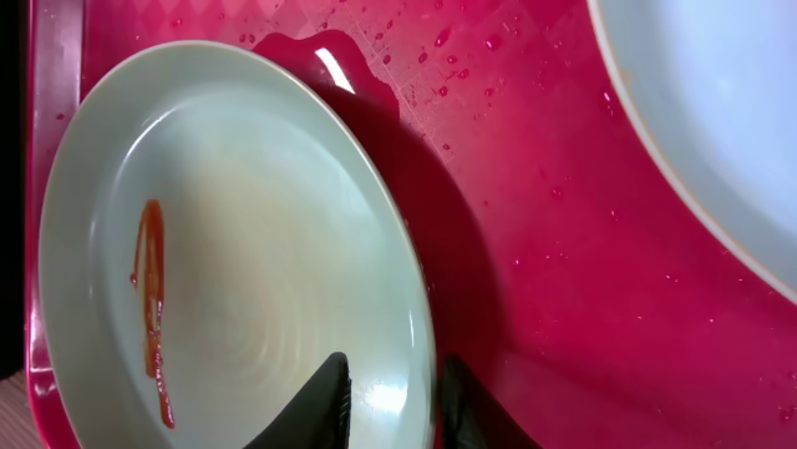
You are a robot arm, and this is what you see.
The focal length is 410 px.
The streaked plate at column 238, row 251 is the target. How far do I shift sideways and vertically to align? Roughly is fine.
Left by 56 millimetres; up by 2 millimetres.

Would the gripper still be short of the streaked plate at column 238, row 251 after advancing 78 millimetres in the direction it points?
No.

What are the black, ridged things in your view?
They look like the tips of your gripper's fingers.

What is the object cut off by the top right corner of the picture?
A white plate or dish

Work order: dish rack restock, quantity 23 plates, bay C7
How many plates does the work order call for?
23 plates

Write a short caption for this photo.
A white plate with a reddish-brown smear sits at the black fingers of a gripper, above a wet, reddish-pink surface.

